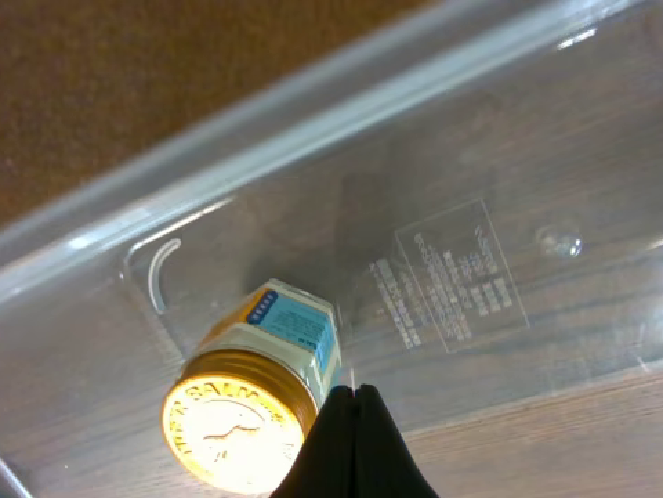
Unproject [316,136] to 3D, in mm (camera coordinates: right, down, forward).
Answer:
(-4, -35, 140)

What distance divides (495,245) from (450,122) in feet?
0.136

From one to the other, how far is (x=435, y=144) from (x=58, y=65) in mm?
122

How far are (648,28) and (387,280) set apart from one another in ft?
0.337

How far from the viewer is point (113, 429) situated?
200 millimetres

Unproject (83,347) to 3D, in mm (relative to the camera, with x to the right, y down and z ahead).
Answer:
(-100, 40, 187)

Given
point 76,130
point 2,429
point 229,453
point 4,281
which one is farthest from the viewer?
point 2,429

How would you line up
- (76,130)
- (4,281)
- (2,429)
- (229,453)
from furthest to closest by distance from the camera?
1. (2,429)
2. (4,281)
3. (76,130)
4. (229,453)

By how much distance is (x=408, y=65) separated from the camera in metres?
0.128

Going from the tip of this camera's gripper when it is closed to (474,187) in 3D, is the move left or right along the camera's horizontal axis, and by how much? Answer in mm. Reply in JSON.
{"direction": "right", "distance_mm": 39}

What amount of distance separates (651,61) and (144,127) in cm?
15.2

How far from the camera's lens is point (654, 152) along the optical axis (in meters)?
0.123

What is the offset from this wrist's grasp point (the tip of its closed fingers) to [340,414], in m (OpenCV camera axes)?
(-0.003, -0.005, -0.016)

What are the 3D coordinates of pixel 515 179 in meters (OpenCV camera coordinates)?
(0.056, -0.021, 0.133)

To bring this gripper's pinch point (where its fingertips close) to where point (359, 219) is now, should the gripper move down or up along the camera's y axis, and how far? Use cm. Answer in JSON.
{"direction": "up", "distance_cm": 4.4}

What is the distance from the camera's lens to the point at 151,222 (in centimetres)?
16.1

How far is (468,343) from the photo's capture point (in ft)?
0.507

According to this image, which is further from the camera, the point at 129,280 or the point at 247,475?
the point at 129,280

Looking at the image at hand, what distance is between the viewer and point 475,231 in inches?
5.53

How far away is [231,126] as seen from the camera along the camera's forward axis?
0.472 ft

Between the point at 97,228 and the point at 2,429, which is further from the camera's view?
the point at 2,429

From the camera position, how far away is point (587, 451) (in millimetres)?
161

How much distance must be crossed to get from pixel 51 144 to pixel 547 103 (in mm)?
160

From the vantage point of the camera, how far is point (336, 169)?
14.2cm

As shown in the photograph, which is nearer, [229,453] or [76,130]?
[229,453]

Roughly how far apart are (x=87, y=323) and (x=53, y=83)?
89 millimetres

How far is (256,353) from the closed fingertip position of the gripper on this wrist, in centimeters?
3.5
